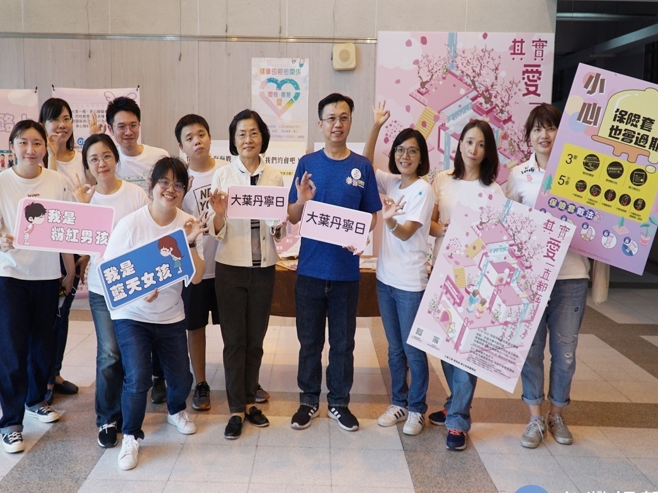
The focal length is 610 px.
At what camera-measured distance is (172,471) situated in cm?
268

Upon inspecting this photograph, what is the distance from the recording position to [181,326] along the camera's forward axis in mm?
2895

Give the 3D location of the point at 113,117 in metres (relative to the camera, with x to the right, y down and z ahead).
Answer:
(-1.16, -0.70, 3.30)

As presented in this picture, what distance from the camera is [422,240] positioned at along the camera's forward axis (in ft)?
9.77

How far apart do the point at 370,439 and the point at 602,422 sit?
1316 mm

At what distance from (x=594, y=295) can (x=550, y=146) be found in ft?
2.66

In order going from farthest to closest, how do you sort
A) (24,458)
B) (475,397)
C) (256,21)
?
(256,21), (475,397), (24,458)

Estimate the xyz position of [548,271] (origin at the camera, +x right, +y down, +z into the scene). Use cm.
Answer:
(100, 12, 279)

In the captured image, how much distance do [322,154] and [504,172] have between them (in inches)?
125

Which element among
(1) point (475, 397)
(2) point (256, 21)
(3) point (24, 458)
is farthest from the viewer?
(2) point (256, 21)

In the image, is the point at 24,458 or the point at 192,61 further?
the point at 192,61

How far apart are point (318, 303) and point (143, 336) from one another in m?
0.86

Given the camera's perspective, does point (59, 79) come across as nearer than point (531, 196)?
No

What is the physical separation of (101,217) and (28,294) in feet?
1.73

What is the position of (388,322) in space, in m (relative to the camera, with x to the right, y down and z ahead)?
(0.31, 0.39, 3.14)

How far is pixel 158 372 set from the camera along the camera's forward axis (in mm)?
3518

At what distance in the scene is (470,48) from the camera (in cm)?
566

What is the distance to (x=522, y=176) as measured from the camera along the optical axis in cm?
300

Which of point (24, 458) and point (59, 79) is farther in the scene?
point (59, 79)

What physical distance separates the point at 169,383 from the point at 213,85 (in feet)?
11.5

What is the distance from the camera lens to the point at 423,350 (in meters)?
3.00

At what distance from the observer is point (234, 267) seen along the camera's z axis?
3033 millimetres

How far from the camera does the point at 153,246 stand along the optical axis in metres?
2.65
